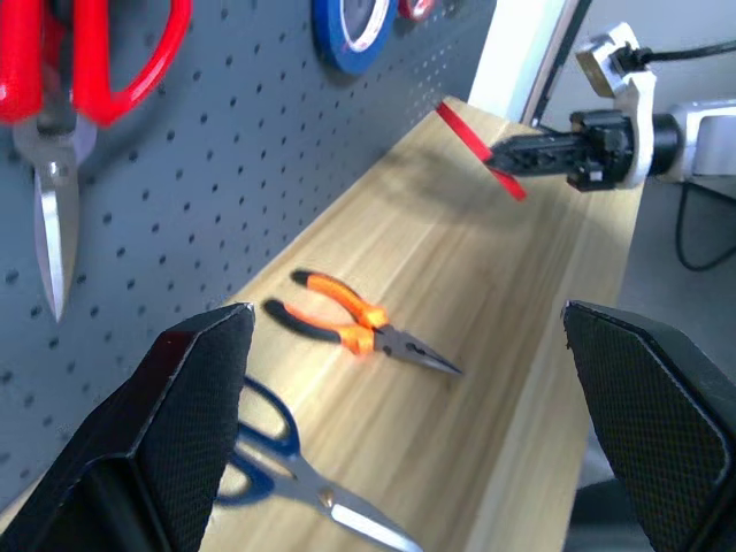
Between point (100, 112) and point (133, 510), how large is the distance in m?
0.149

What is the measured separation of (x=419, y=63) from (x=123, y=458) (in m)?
0.507

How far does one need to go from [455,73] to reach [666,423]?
0.632 m

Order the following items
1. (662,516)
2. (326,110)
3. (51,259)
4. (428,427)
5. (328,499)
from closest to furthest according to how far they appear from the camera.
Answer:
(662,516) → (51,259) → (328,499) → (428,427) → (326,110)

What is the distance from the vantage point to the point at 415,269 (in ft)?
1.347

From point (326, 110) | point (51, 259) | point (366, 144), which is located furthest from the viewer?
point (366, 144)

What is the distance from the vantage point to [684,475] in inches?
2.53

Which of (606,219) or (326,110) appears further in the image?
(606,219)

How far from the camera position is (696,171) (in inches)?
14.24

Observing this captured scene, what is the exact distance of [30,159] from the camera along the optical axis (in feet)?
0.562

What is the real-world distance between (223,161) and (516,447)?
0.274 meters

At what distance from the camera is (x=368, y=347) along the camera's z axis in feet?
1.127

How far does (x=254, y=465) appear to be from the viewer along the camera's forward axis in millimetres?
282

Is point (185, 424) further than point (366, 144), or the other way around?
point (366, 144)

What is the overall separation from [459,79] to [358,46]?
36.3 cm

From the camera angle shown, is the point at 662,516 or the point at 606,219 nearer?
the point at 662,516

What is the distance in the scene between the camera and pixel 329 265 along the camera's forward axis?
402 mm

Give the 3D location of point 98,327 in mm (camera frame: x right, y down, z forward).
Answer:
(-152, 27, 256)

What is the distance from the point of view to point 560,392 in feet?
1.128

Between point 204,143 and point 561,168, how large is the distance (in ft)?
0.964

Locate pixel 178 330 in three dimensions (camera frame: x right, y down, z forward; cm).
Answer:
(-3.3, 0.9, 8.0)

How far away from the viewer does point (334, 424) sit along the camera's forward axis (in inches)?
12.12

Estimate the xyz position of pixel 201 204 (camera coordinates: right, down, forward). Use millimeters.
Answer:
(-103, -48, 286)
